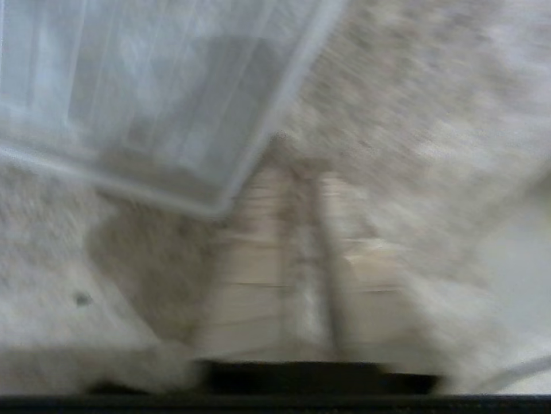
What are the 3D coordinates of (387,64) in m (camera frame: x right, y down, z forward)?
(0.065, -0.083, 0.215)

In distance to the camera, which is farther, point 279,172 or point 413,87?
point 279,172

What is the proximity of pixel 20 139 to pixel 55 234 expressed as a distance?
0.079 m

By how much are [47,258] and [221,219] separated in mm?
142

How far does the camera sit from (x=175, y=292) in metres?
0.323

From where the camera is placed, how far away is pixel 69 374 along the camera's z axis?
39.2 cm

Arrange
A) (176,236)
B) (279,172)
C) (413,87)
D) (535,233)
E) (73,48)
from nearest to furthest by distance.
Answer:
(73,48) → (413,87) → (279,172) → (176,236) → (535,233)

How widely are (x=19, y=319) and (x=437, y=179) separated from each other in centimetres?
37.5

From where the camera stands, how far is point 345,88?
0.222 m

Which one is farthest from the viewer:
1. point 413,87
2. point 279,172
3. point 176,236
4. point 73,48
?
point 176,236

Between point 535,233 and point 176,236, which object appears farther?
point 535,233

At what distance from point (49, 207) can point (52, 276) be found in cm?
7.6

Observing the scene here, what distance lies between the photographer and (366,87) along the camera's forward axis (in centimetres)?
22.2

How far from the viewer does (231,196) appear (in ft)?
0.855

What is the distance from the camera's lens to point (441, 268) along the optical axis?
13.36 inches

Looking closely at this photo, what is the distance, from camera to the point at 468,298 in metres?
0.375

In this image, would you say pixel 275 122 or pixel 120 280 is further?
pixel 120 280

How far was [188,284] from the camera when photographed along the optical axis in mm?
318

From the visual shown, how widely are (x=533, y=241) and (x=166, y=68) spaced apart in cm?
33.1

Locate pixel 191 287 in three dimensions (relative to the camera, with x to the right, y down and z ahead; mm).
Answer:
(-74, 71, 321)

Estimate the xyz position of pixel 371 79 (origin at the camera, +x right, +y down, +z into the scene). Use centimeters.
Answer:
(5.7, -7.6, 22.0)

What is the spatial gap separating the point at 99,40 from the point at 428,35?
17.9 cm

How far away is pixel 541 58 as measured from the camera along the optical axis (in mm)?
223
